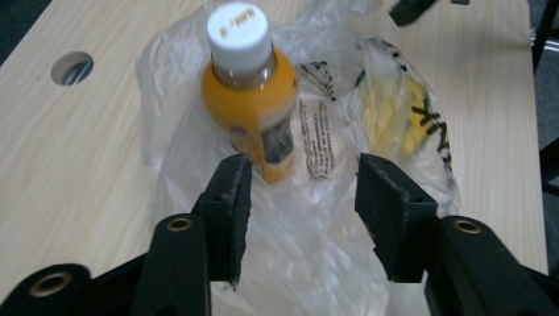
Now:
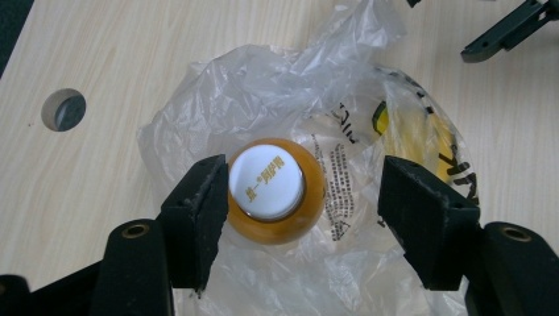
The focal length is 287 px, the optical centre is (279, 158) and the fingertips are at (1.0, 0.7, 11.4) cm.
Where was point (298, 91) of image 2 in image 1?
[286, 42]
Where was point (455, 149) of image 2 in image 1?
[427, 102]
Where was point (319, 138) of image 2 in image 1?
[303, 97]
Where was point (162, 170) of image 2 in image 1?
[154, 85]
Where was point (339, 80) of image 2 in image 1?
[322, 39]
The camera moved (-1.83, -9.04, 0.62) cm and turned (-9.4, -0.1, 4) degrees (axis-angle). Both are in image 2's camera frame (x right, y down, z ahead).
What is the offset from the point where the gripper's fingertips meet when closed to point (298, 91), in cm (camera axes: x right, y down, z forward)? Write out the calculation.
Same point in image 1: (286, 42)
Lens distortion: small
With the camera's turn undone = (286, 42) rotated by (9.4, 0.1, -4) degrees = (277, -17)
Shift in y = -17 - 91 = -108 px
Pixels from centre = -17 - 158 = -175 px
Depth = (focal length * move down - pixels from centre * move ahead) / shift = (287 * (-9.04) - (-175) * 0.62) / (-108) = (-2594.48 - (-108.5)) / (-108) = -2485.98 / (-108) = 23.0 cm
Right of the camera = (x - centre x) * depth / focal length = (298 - 279) * 23.0 / 287 = 1.5 cm
Down from the camera = (y - centre y) * depth / focal length = (91 - 158) * 23.0 / 287 = -5.4 cm
From the fingertips = (right, down, depth) - fingertips = (1.5, -5.4, 23.0) - (1.0, 0.7, 11.4) = (0.5, -6.1, 11.6) cm
Between the fingers? no
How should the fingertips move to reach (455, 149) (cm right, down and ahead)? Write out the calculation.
Same point in image 1: (427, 102)
Lens distortion: small
With the camera's turn undone = (427, 102) rotated by (9.4, 0.1, -4) degrees = (429, 40)
Shift in y = 40 - 149 = -109 px
Pixels from centre = 40 - 158 = -118 px
Depth = (focal length * move down - pixels from centre * move ahead) / shift = (287 * (-9.04) - (-118) * 0.62) / (-109) = (-2594.48 - (-73.16)) / (-109) = -2521.32 / (-109) = 23.1 cm
Right of the camera = (x - centre x) * depth / focal length = (455 - 279) * 23.1 / 287 = 14.2 cm
Down from the camera = (y - centre y) * depth / focal length = (149 - 158) * 23.1 / 287 = -0.7 cm
From the fingertips = (right, down, depth) - fingertips = (14.2, -0.7, 23.1) - (1.0, 0.7, 11.4) = (13.2, -1.4, 11.7) cm
Between the fingers? no
